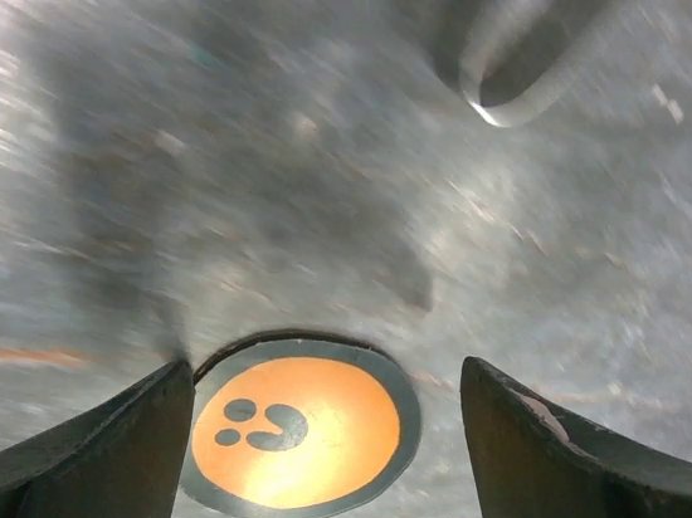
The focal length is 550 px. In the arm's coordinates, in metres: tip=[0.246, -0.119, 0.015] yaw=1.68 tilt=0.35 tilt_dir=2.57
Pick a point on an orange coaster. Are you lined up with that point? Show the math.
Orange coaster: at (308, 415)
Going straight down, the gripper lands at: (317, 352)
Gap right in the image ≈ -0.003 m
Gap up in the image ≈ -0.026 m
Image right, in the arm's axes = (cos(yaw), sin(yaw)) = (cos(1.68), sin(1.68)) = (-0.109, 0.994)
Image up, in the arm's axes = (-sin(yaw), cos(yaw)) = (-0.994, -0.109)
Move = gap right × image right + gap up × image up = -0.003 × (-0.109, 0.994) + (-0.026) × (-0.994, -0.109) = (0.026, 0.000) m
Target = tip + move = (0.246, -0.119) + (0.026, 0.000) = (0.272, -0.119) m
Length of the move = √(0.026² + 0.000²) = 0.026 m
Lined up (within 0.02 m)? 0.026 ≥ 0.02, so no
